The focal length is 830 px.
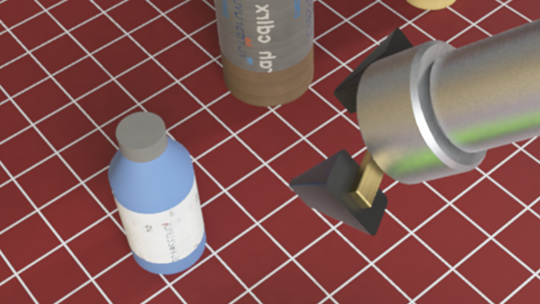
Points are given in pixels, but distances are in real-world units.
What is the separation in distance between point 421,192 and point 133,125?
0.230 m

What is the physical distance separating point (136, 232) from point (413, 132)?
0.228 m

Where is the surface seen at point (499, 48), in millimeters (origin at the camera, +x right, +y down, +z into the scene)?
(101, -46, 367)

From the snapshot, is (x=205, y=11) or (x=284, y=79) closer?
(x=284, y=79)

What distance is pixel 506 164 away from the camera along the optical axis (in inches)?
24.75

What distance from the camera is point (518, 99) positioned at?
359 millimetres

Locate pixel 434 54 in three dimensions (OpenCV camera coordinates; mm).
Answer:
(80, -48, 404)

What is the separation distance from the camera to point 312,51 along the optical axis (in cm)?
66.9

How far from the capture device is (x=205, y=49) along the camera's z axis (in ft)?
2.369

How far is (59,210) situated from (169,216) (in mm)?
130

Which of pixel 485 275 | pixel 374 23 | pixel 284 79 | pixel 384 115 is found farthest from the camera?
pixel 374 23

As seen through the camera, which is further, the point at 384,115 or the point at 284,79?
the point at 284,79

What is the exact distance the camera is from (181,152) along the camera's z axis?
526mm

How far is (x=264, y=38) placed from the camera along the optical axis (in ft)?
2.027

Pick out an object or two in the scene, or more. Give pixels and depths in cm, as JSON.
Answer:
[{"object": "bottle", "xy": [156, 196], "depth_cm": 51.3}]

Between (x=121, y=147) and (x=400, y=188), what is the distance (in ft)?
0.737

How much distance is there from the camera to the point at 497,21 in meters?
0.728

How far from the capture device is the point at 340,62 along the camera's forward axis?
705 millimetres
